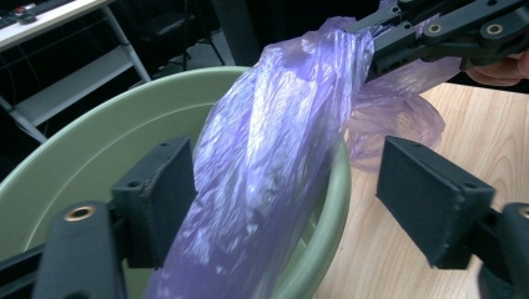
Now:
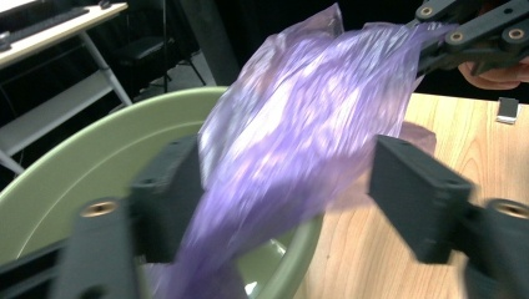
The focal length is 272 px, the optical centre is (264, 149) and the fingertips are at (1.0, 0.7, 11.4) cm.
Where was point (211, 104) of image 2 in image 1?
[226, 86]
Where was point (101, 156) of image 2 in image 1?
[116, 133]
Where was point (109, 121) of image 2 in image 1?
[122, 99]
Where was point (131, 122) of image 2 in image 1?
[146, 101]
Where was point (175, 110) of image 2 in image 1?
[191, 89]
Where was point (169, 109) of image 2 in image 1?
[185, 88]
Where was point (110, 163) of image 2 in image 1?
[124, 141]
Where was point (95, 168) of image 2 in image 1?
[110, 146]
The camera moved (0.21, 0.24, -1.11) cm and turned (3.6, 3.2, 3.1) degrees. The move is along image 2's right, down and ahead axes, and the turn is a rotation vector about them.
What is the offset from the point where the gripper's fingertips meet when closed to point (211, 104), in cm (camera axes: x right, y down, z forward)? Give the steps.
In image 1: (226, 86)
Lens distortion: small
Corrected for the turn = (226, 86) rotated by (-3.6, -3.2, -3.1) degrees = (208, 106)
Parallax in x = 208 - 211 = -3 px, too small to triangulate
Depth by eye ≈ 23.4 cm
Right of the camera = (x - centre x) * depth / focal length = (211 - 264) * 23.4 / 272 = -4.6 cm
Down from the camera = (y - centre y) * depth / focal length = (104 - 149) * 23.4 / 272 = -3.9 cm
From the fingertips = (right, down, depth) - fingertips = (-4.6, -3.9, 23.4) - (1.0, 0.7, 11.4) = (-5.6, -4.6, 12.0) cm
Between the fingers? no
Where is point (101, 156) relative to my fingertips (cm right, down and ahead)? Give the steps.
In image 1: (116, 133)
Lens distortion: small
Corrected for the turn = (116, 133) rotated by (-3.6, -3.2, -3.1) degrees = (96, 159)
Parallax in x = 96 - 101 = -5 px, too small to triangulate
Depth by eye ≈ 23.6 cm
Right of the camera ≈ -14.3 cm
Down from the camera ≈ 0.6 cm
From the fingertips = (right, down, depth) - fingertips = (-14.3, 0.6, 23.6) - (1.0, 0.7, 11.4) = (-15.3, -0.1, 12.2) cm
Between the fingers? no
